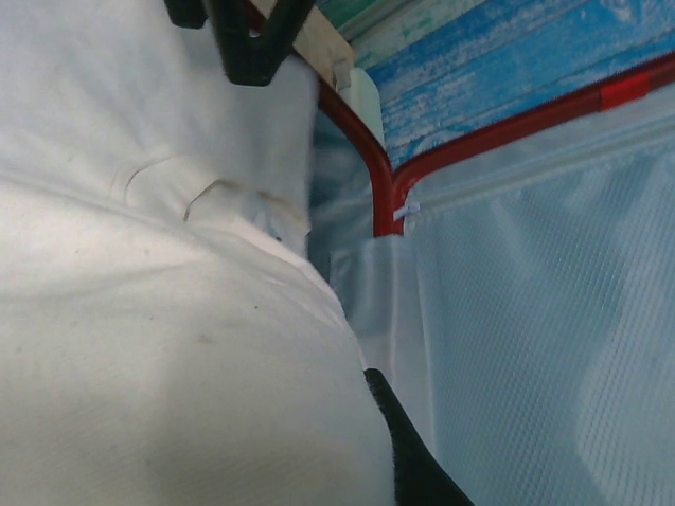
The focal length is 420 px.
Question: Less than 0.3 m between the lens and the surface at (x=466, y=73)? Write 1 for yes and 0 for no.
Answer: 0

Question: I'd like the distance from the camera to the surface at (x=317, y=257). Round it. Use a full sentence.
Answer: As far as I can tell, the surface at (x=317, y=257) is 0.37 m from the camera.

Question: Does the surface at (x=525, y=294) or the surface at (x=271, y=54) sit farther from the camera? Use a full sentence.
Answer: Between the surface at (x=525, y=294) and the surface at (x=271, y=54), the greater distance from the camera belongs to the surface at (x=525, y=294).

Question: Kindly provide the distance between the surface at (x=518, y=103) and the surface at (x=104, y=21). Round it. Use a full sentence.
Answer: The real-world distance between the surface at (x=518, y=103) and the surface at (x=104, y=21) is approximately 0.44 m.

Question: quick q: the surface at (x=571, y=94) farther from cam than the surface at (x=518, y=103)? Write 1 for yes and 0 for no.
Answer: 0

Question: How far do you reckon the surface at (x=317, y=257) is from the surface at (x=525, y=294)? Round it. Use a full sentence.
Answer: The Euclidean distance from the surface at (x=317, y=257) to the surface at (x=525, y=294) measures 0.17 m.

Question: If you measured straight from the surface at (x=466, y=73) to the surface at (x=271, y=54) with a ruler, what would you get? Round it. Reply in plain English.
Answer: Straight-line distance, the surface at (x=466, y=73) to the surface at (x=271, y=54): 0.50 m.

